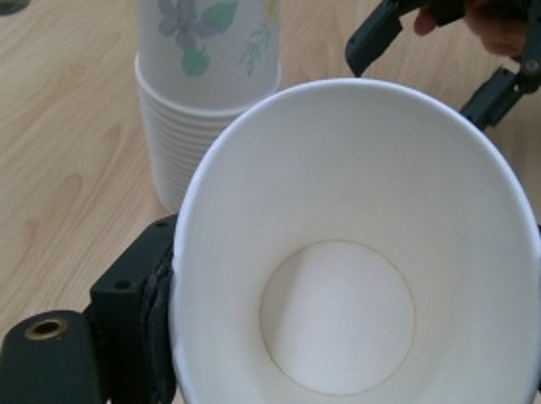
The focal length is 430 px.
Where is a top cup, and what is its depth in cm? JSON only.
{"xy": [209, 40], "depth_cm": 16.8}
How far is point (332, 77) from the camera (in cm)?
37.5
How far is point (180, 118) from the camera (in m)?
0.198
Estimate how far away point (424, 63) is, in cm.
40.7
